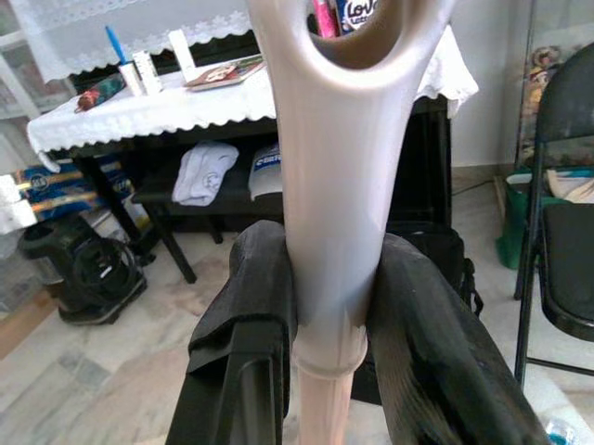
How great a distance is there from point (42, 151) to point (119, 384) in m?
0.85

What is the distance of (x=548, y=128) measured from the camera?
0.76 m

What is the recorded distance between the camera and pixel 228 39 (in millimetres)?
1202

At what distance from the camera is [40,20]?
1.35 metres

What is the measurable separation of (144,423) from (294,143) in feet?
4.06

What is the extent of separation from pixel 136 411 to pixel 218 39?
1.16 m

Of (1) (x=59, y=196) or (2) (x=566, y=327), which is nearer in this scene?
(2) (x=566, y=327)

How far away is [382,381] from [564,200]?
1.23 m

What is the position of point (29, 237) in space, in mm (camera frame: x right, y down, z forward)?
(-960, 53, 1350)

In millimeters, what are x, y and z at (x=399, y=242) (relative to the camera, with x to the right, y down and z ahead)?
(23, 4, 86)

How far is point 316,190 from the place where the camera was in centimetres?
6.8

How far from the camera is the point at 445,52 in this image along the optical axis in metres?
0.82

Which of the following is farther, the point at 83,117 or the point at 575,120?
the point at 83,117

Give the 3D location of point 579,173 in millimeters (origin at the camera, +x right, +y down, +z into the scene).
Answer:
(853, -149, 1150)

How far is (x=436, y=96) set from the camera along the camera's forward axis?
2.798 ft

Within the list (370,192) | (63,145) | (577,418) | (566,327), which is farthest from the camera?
(63,145)

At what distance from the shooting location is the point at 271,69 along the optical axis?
0.200ft

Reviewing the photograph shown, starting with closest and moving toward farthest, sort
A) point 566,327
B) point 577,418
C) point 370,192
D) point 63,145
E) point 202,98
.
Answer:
point 370,192, point 566,327, point 577,418, point 202,98, point 63,145

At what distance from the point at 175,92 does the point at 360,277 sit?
116.1 centimetres

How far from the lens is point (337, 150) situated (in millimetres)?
62

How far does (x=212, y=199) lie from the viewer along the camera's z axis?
1.12m

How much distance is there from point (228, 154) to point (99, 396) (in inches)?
33.73

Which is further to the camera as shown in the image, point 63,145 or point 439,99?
point 63,145
